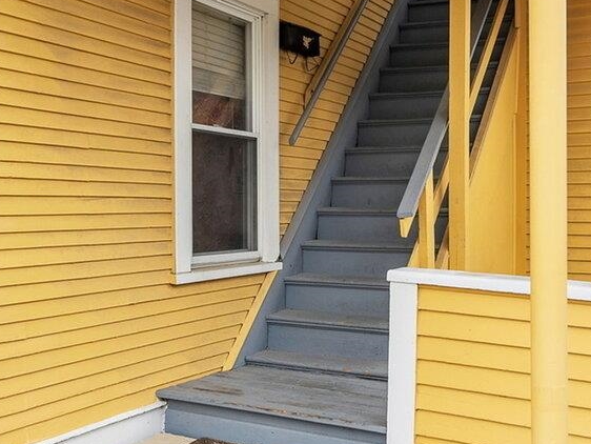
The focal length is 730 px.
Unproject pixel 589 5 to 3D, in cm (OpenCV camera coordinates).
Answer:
(204, -150, 497)

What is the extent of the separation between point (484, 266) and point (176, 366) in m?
1.89

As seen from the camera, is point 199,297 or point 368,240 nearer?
point 199,297

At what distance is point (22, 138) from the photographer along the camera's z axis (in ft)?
8.91

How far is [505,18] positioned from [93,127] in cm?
345

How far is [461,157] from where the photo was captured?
3.89m

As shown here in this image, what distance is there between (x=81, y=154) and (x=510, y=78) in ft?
9.60

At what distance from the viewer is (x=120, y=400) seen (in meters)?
3.19

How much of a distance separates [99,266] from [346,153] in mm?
2245

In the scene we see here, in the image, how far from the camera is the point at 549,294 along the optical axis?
5.13 feet

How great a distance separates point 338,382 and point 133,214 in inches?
48.5

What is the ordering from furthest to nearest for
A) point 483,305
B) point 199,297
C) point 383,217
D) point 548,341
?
point 383,217, point 199,297, point 483,305, point 548,341

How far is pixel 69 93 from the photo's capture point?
2.90m

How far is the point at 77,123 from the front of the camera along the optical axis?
293cm

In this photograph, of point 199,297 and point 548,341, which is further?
point 199,297

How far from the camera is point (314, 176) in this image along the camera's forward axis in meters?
4.56

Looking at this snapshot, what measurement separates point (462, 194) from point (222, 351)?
1515 mm

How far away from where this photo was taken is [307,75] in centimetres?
453

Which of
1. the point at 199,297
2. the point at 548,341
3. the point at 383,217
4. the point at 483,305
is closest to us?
the point at 548,341

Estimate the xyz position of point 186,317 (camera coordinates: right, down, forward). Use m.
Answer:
(-0.52, 0.45, 3.55)

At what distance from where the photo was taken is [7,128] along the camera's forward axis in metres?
2.66

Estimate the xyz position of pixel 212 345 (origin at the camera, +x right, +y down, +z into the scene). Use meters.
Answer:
(-0.42, 0.62, 3.75)

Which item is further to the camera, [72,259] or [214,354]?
[214,354]
